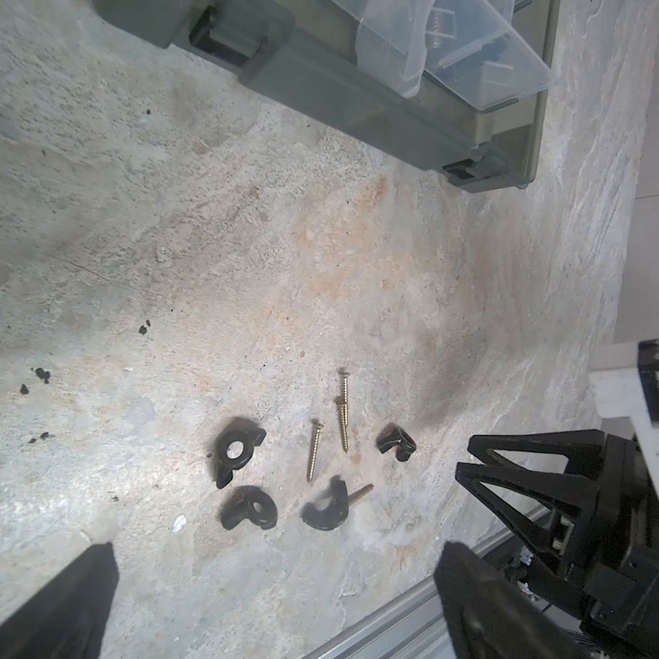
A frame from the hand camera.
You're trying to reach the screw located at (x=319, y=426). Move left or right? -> Right
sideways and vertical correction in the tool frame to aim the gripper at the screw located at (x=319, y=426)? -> Right 3.1 centimetres; down 6.6 centimetres
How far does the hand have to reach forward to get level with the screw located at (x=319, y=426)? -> 14.0 centimetres
